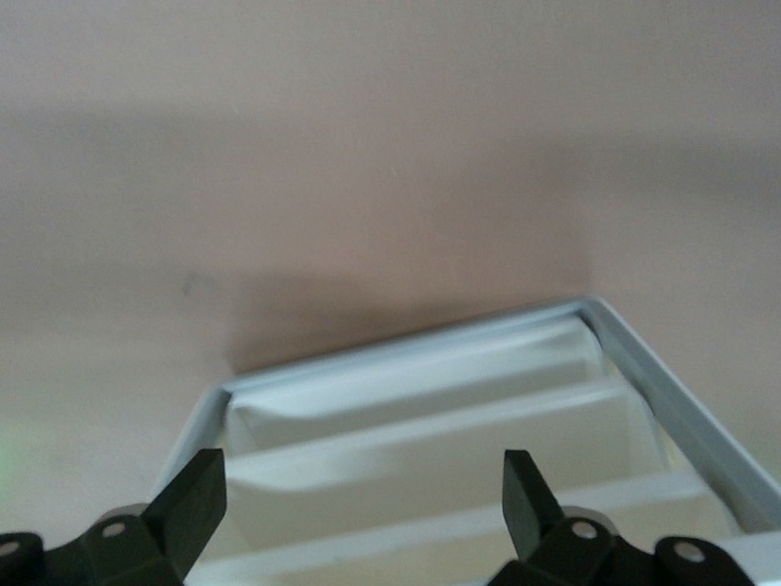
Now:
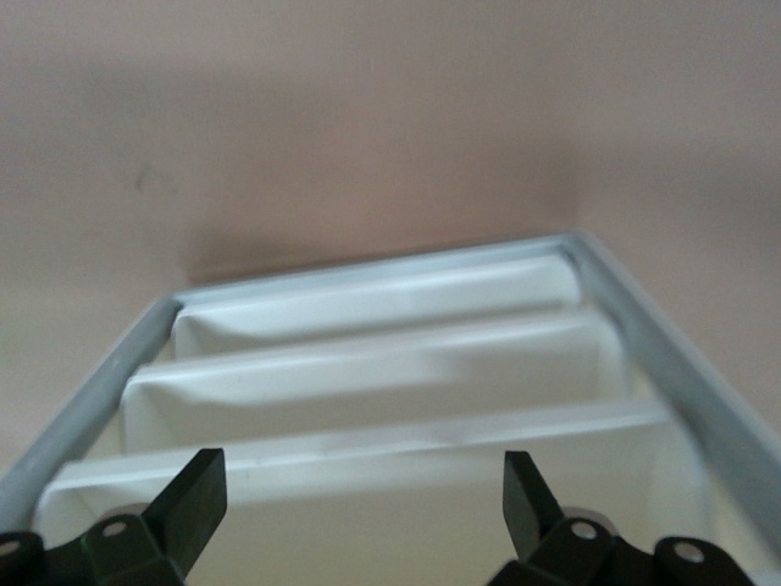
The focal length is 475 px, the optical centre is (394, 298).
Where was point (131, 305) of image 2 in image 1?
[180, 396]
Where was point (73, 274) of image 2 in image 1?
[126, 372]
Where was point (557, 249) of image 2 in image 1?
[574, 315]
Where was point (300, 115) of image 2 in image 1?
[330, 219]
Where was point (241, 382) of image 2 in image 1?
[298, 471]
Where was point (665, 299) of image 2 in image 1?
[680, 347]
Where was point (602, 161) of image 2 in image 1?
[608, 234]
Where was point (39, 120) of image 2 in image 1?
[96, 244]
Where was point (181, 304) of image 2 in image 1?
[230, 394]
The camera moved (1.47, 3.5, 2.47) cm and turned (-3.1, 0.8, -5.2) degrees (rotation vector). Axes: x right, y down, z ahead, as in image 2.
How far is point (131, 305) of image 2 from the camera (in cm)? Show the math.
Match in image 1: (180, 396)
Lens distortion: small
With the camera's turn undone = (180, 396) rotated by (3.1, -0.8, 5.2) degrees = (167, 350)
Shift in y = 350 − 305 = 45 px
Pixels from centre = 350 − 298 = 52 px
Depth = (focal length × move down − pixels from centre × move ahead) / shift = (475 × 3.5 − 52 × 2.47) / 45 = (1662.5 − 128.44) / 45 = 1534.06 / 45 = 34.1 cm
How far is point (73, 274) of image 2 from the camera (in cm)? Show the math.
Match in image 1: (126, 372)
Lens distortion: small
With the camera's turn undone = (126, 372) rotated by (3.1, -0.8, 5.2) degrees = (114, 322)
Shift in y = 322 − 274 = 48 px
Pixels from centre = 322 − 298 = 24 px
Depth = (focal length × move down − pixels from centre × move ahead) / shift = (475 × 3.5 − 24 × 2.47) / 48 = (1662.5 − 59.28) / 48 = 1603.22 / 48 = 33.4 cm
